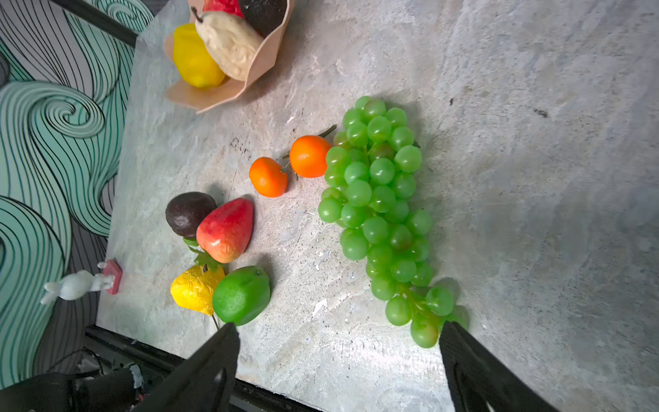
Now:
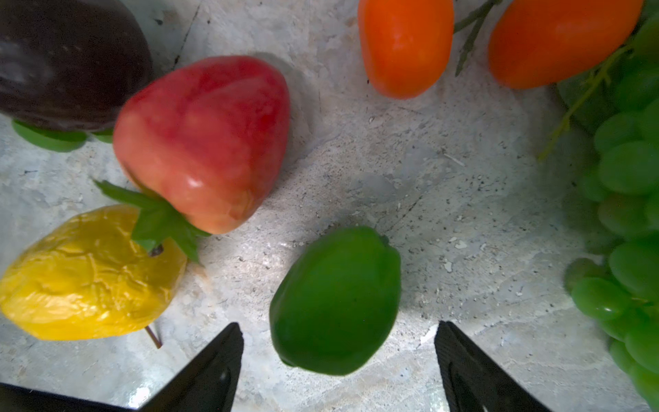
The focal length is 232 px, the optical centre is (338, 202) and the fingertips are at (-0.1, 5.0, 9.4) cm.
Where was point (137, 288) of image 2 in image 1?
[200, 285]
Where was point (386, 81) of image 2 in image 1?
[265, 195]
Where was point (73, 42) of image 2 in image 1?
[191, 211]
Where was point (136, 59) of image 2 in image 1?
[208, 210]
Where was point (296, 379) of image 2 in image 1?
[264, 345]
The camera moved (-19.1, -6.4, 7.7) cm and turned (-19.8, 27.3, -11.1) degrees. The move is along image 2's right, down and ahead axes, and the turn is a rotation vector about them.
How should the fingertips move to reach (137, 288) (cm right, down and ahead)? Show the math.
In image 1: (200, 285)
Lens distortion: small
Without the rotation = (200, 285) rotated by (19.8, -27.3, 11.1) degrees = (-30, 167)
Shift in x = -30 − 137 = -167 px
Pixels from centre = -30 − 338 = -368 px
Depth = (focal length × move right − pixels from centre × move ahead) / shift = (232 × (-19.1) − (-368) × 7.7) / (-167) = (-4431.2 − (-2833.6)) / (-167) = -1597.6 / (-167) = 9.6 cm
Right of the camera ≈ -8.4 cm
Down from the camera ≈ 3.3 cm
Offset = (right, down, depth) − fingertips = (-8.4, 3.3, 9.6) − (-0.1, 5.0, 9.4) = (-8.3, -1.7, 0.2) cm
Between the fingers? no
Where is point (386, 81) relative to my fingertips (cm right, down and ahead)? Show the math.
In image 1: (265, 195)
Lens distortion: small
Without the rotation = (265, 195) rotated by (19.8, -27.3, 11.1) degrees = (103, 54)
Shift in x = 103 − 386 = -283 px
Pixels from centre = 103 − 338 = -235 px
Depth = (focal length × move right − pixels from centre × move ahead) / shift = (232 × (-19.1) − (-235) × 7.7) / (-283) = (-4431.2 − (-1809.5)) / (-283) = -2621.7 / (-283) = 9.3 cm
Right of the camera ≈ 1.9 cm
Down from the camera ≈ -4.6 cm
Offset = (right, down, depth) − fingertips = (1.9, -4.6, 9.3) − (-0.1, 5.0, 9.4) = (2.0, -9.6, -0.1) cm
Between the fingers? no
